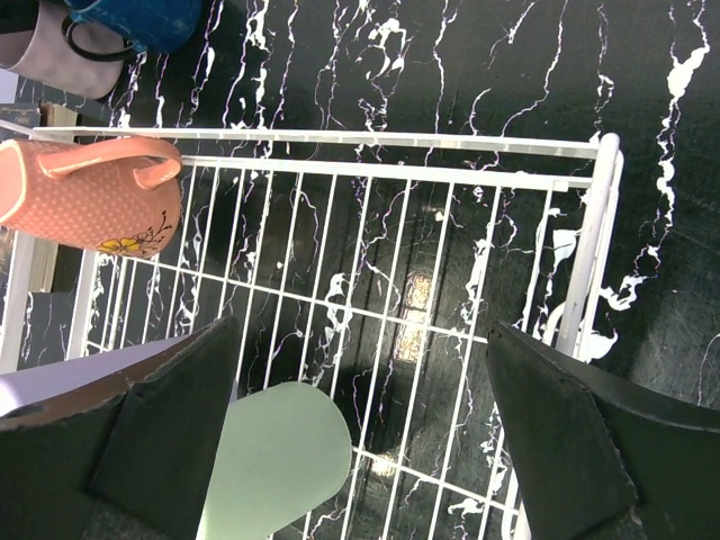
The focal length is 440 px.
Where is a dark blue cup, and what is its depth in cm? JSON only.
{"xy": [153, 25], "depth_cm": 38.4}
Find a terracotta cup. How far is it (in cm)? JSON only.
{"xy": [106, 196], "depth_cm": 29.7}
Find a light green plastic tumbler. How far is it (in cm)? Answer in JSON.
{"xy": [284, 449], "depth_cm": 22.6}
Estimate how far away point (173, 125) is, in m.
0.421
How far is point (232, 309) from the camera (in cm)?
37.7
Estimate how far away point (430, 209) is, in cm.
30.0
